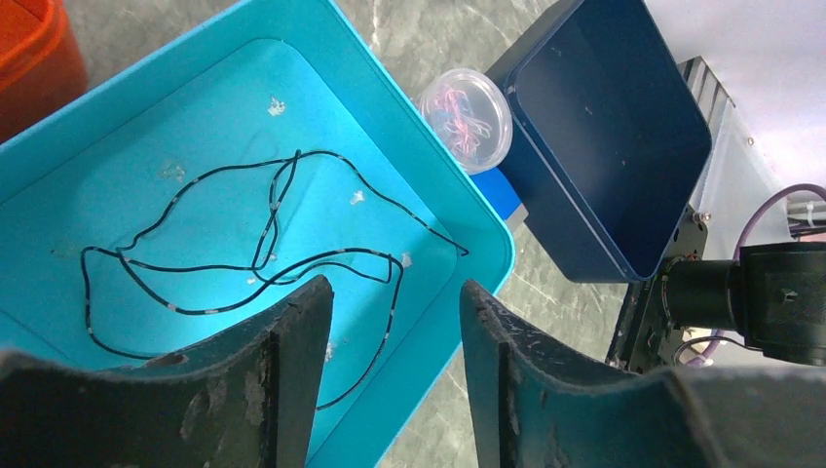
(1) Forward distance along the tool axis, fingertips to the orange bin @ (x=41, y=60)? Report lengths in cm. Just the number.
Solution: 5.6
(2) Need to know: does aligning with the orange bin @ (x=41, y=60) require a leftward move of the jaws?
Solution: Yes
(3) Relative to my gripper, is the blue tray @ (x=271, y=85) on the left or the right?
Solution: left
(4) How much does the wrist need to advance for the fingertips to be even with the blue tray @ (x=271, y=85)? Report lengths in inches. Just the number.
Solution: 5.1
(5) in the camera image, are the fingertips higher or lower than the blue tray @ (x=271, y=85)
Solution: Lower
